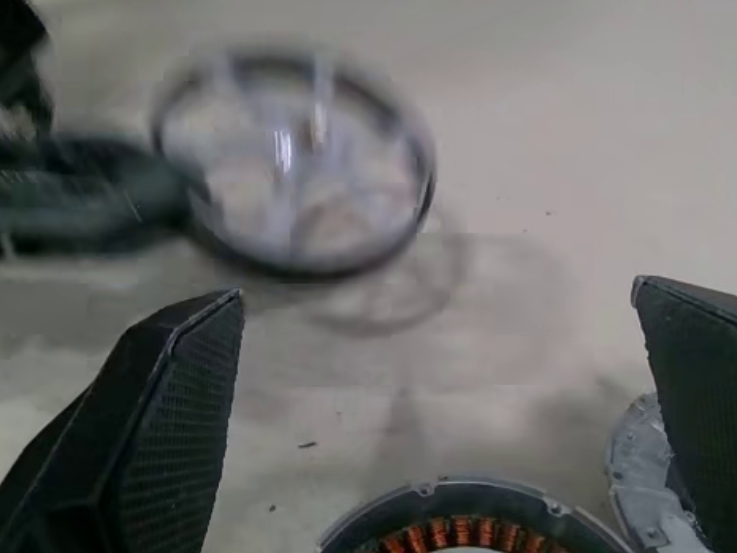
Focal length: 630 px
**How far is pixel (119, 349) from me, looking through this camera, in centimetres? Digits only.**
7.5

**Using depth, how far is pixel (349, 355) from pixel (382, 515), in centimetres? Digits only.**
7.1

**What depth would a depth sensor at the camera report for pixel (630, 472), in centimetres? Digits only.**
14.5

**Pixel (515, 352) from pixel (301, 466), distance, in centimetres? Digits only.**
7.9

